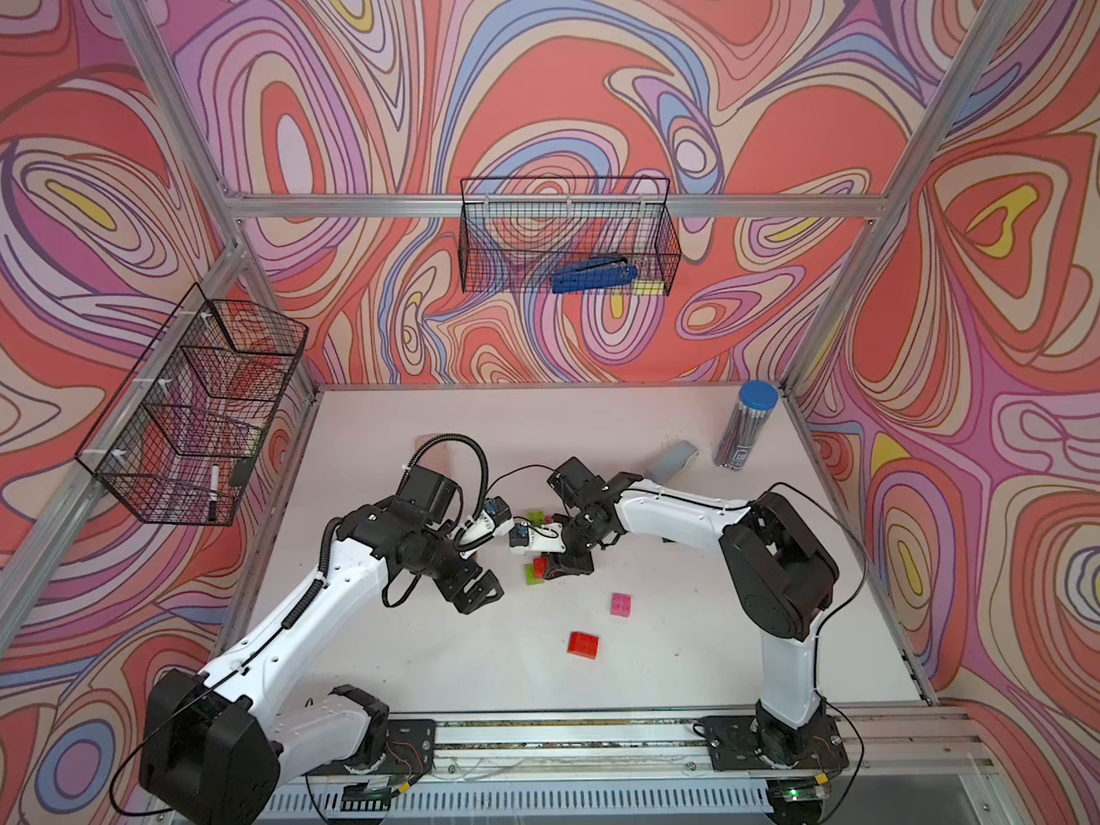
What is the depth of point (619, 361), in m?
1.215
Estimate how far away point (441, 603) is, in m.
0.685
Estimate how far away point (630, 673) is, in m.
0.816
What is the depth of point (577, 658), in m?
0.837
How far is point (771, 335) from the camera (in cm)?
116.0
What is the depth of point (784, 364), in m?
1.224
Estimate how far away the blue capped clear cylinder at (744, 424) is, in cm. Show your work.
Endpoints: (723, 467), (765, 382)
Actual size ~ 19.8 cm
Size in the image = sqrt((765 - 723)**2 + (467 - 382)**2) = 95 px
Focal length ~ 500 px
Depth = focal length * actual size / size in the image = 500 * 19.8 / 95 = 104.2 cm
